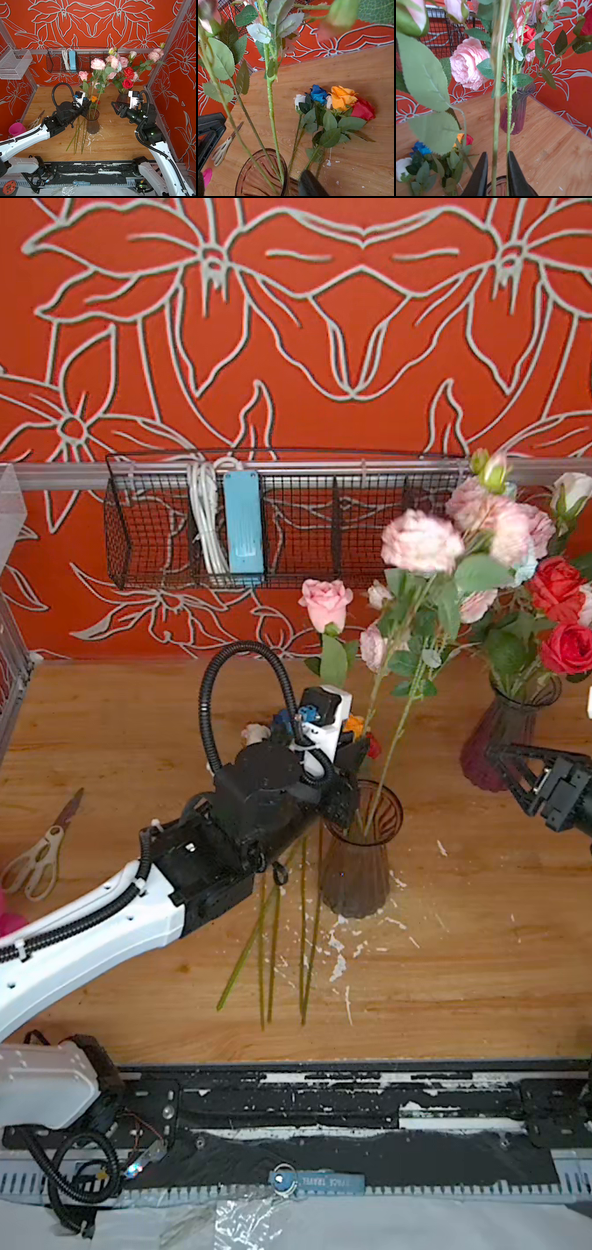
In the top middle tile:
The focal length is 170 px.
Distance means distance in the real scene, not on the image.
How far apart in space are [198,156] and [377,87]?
47.2cm

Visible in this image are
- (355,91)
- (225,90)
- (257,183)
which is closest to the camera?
(225,90)

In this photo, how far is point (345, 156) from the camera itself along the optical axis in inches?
18.33

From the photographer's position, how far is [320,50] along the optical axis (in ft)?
2.377

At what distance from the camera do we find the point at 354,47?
0.666 m

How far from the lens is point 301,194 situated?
99mm

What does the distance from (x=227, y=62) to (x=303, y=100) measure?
1.166 ft

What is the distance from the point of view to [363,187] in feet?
1.354

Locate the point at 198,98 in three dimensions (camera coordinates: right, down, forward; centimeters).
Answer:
(-47.6, 0.3, 77.5)

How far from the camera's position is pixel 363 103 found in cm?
46.9

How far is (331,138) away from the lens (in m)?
0.473

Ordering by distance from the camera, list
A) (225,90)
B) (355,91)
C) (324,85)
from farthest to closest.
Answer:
(324,85) > (355,91) > (225,90)

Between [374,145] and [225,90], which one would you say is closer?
[225,90]

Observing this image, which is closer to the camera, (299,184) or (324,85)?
(299,184)

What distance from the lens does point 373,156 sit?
438 mm

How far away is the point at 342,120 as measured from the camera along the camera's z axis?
47.3 centimetres

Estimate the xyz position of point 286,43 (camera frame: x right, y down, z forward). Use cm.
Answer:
(-1.2, -5.8, 19.8)

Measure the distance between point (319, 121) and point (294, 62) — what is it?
394 millimetres

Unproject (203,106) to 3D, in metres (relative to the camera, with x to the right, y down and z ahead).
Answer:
(-0.458, 0.043, 0.797)

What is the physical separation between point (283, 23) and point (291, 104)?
19.60 inches

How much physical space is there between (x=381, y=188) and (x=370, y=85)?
24.5 centimetres

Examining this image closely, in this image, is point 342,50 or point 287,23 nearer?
point 287,23

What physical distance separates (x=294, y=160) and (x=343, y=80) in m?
0.274
